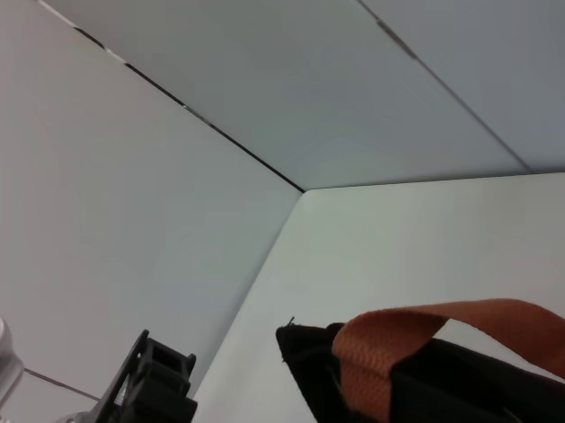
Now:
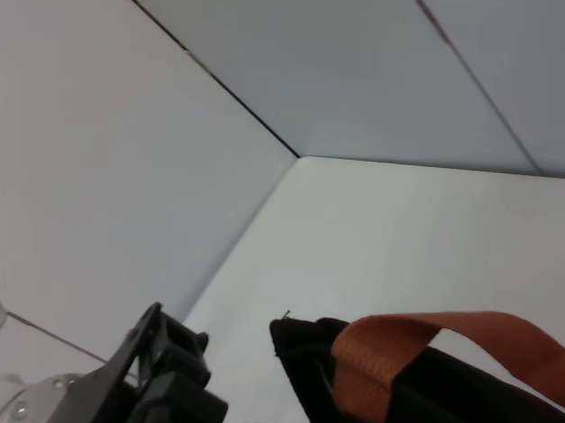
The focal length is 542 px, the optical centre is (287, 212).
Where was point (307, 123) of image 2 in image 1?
[305, 157]
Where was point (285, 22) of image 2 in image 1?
[266, 63]
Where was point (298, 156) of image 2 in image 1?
[303, 191]
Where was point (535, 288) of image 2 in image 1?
[539, 283]
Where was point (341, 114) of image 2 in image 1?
[334, 143]
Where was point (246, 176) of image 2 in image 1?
[255, 217]
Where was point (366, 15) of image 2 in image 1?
[337, 45]
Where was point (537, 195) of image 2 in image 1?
[530, 193]
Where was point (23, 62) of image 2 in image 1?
[32, 135]
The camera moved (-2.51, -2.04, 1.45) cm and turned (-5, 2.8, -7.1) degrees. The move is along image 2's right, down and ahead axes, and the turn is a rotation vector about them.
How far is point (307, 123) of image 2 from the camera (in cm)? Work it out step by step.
In image 1: (305, 157)
Lens distortion: small
Corrected for the turn = (305, 157) rotated by (5, -2.8, 7.1) degrees = (288, 110)
Parallax in x = 288 − 307 = -19 px
Pixels from centre = 288 − 287 = 1 px
Depth = (focal length × move right − pixels from centre × move ahead) / parallax = (542 × (-2.51) − 1 × 1.45) / (-19) = (-1360.42 − 1.45) / (-19) = -1361.87 / (-19) = 71.7 cm
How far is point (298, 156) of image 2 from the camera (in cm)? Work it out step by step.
In image 1: (303, 191)
Lens distortion: small
Corrected for the turn = (303, 191) rotated by (5, -2.8, 7.1) degrees = (282, 144)
Parallax in x = 282 − 298 = -16 px
Pixels from centre = 282 − 287 = -5 px
Depth = (focal length × move right − pixels from centre × move ahead) / parallax = (542 × (-2.51) − (-5) × 1.45) / (-16) = (-1360.42 − (-7.25)) / (-16) = -1353.17 / (-16) = 84.6 cm
